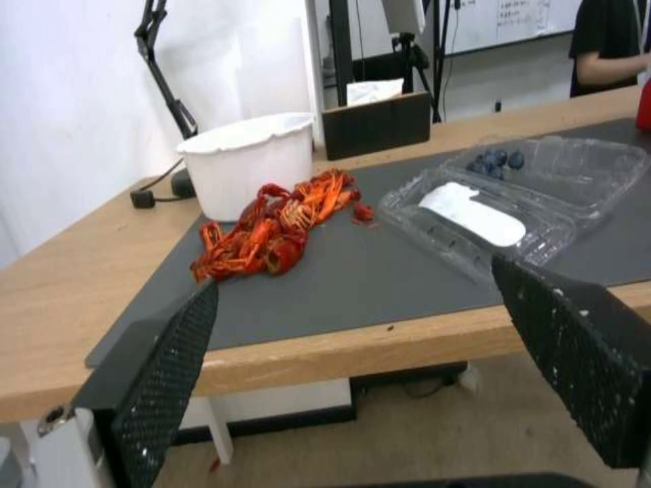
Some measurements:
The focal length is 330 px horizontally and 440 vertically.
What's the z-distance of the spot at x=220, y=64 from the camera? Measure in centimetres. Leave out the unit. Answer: 81.0
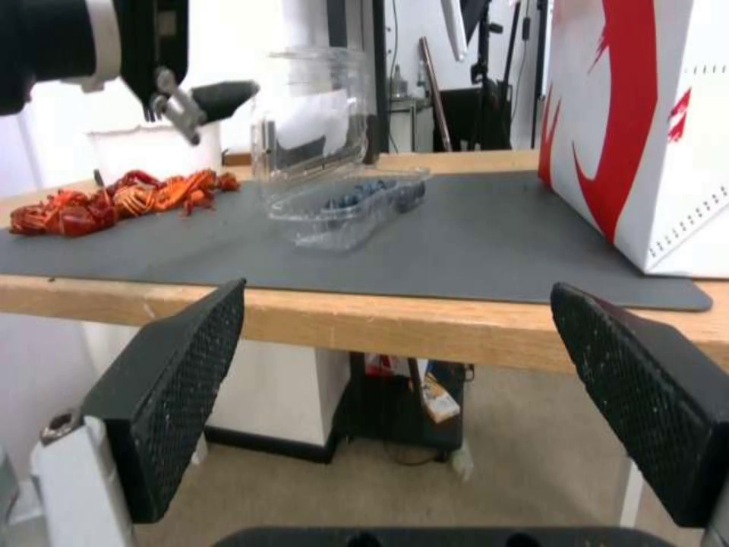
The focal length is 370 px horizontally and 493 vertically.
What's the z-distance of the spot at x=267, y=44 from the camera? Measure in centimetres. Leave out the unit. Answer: 87.5
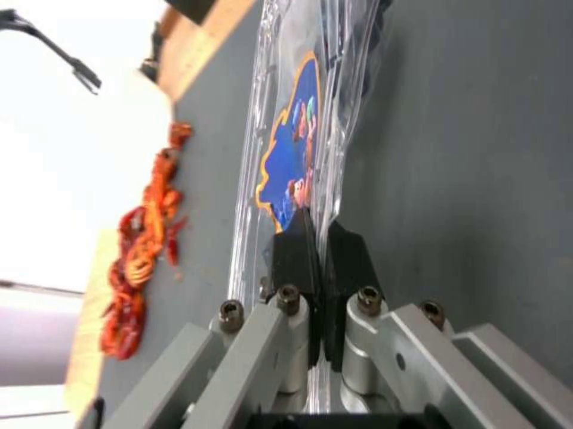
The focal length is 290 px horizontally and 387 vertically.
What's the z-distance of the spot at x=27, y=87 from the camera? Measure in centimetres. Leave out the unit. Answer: 86.3
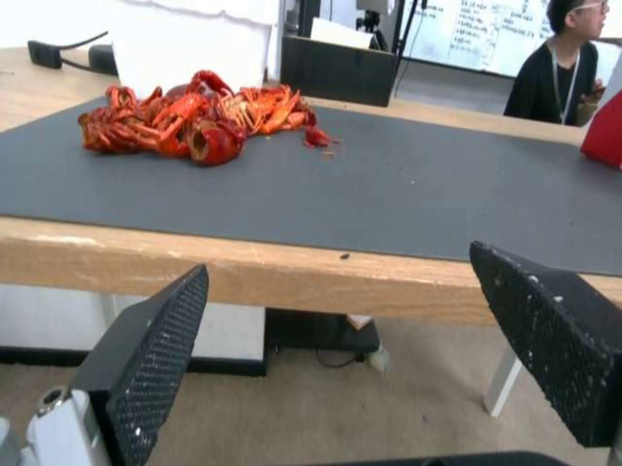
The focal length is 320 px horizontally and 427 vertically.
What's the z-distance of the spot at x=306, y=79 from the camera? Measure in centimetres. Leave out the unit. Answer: 61.4
